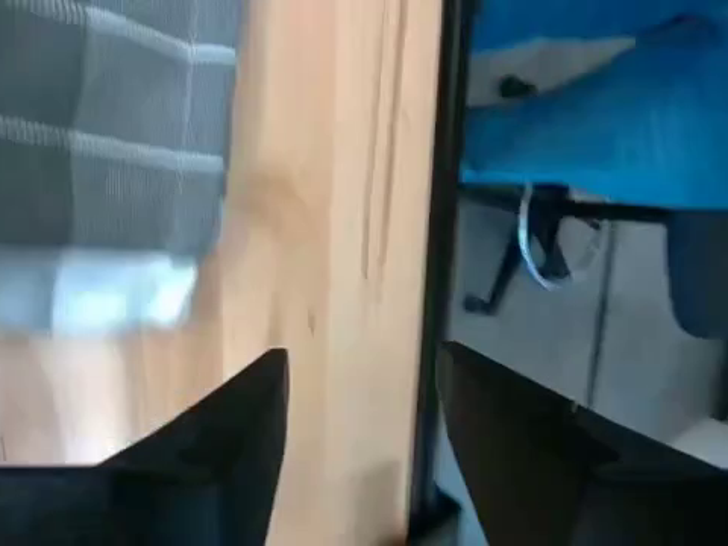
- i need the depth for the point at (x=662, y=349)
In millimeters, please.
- 2192 mm.
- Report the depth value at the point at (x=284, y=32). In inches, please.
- 6.2 in.
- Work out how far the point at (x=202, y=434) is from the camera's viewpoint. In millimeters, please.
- 61 mm.
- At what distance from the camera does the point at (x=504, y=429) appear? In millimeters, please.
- 76 mm.
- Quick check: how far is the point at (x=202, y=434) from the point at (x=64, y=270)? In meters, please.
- 0.093 m.
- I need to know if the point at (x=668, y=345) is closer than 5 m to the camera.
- Yes.
